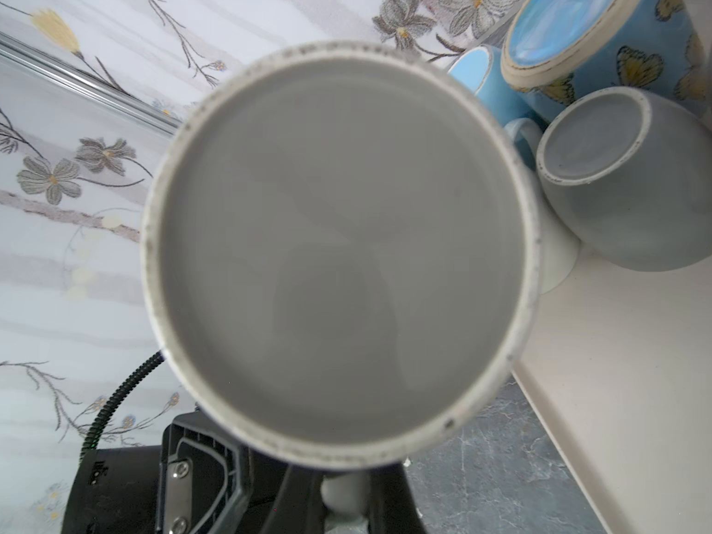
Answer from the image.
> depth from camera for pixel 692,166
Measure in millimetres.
Approximately 156 mm.
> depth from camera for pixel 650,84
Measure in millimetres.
Approximately 190 mm.
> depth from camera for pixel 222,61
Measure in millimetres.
Approximately 574 mm.
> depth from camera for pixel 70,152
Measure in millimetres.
Approximately 617 mm.
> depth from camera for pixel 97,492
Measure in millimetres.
Approximately 181 mm.
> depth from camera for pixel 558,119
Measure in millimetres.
Approximately 185 mm.
